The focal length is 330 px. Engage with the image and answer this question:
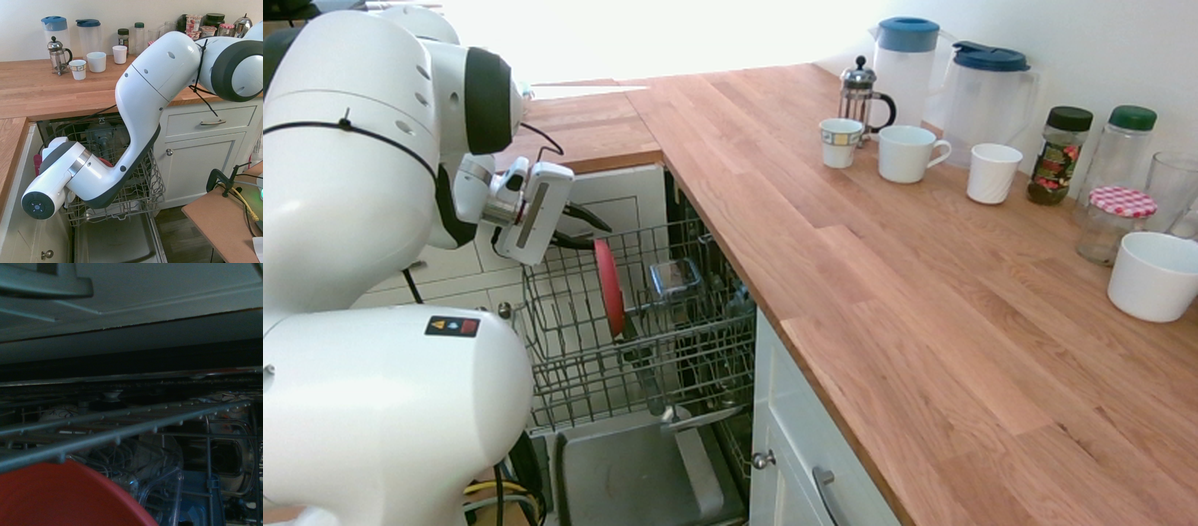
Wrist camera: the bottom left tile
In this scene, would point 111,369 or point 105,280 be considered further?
point 111,369

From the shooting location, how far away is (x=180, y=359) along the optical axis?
338 mm

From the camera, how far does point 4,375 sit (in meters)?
0.47

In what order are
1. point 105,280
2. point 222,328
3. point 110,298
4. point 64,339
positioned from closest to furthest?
point 105,280 < point 110,298 < point 222,328 < point 64,339

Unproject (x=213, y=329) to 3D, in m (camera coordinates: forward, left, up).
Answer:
(0.309, -0.077, 0.060)

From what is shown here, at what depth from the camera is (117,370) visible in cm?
37.7

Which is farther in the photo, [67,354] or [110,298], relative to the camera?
[67,354]

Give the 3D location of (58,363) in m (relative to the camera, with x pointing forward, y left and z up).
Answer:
(0.417, 0.091, 0.038)

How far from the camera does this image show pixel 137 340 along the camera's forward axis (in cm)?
35.0

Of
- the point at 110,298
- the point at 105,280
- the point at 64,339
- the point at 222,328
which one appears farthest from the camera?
the point at 64,339

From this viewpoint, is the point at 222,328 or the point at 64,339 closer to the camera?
the point at 222,328

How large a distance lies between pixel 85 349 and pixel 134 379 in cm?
6.7

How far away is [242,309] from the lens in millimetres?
280

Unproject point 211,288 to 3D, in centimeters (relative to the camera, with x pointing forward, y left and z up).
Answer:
(22.2, -5.3, 7.1)

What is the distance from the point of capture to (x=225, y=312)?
0.29 meters

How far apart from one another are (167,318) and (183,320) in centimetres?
1.6

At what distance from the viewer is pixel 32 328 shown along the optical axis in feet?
1.09

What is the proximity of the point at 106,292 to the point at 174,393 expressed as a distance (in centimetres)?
19.6

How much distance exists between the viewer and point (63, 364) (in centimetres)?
41.4

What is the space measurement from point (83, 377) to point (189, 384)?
0.13m

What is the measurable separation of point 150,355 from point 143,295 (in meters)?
0.13

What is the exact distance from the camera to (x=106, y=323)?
314mm

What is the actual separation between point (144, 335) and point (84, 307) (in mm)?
101
